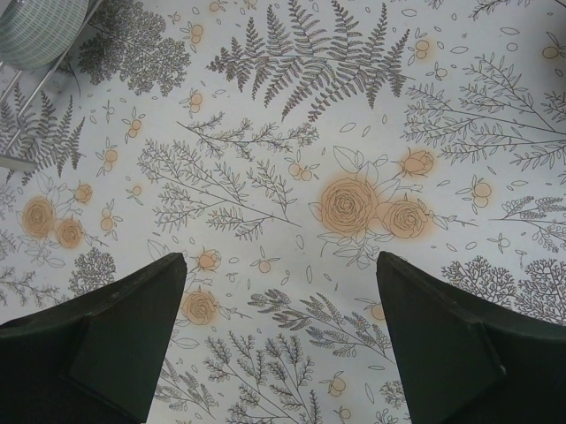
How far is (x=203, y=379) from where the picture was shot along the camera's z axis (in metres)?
0.273

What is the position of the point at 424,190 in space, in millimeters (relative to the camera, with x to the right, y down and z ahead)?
(96, -18, 237)

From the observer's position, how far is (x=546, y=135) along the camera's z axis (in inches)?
8.62

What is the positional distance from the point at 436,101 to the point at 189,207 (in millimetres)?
201

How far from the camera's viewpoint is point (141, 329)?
0.340ft

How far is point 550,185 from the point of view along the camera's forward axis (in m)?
0.217

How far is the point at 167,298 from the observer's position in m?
0.126

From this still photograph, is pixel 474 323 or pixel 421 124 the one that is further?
pixel 421 124

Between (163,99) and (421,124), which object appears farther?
(163,99)

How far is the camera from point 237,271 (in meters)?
0.270

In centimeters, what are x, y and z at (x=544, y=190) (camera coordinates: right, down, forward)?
(16.5, -1.6, 21.8)

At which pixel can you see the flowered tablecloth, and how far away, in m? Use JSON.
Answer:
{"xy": [354, 208], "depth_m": 0.249}

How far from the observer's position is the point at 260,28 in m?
0.276

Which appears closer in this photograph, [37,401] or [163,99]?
[37,401]

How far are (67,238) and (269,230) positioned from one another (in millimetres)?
194

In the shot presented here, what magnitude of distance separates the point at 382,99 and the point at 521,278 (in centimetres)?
15.0

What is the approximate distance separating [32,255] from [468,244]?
0.374 metres

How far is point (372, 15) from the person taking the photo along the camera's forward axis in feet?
0.829
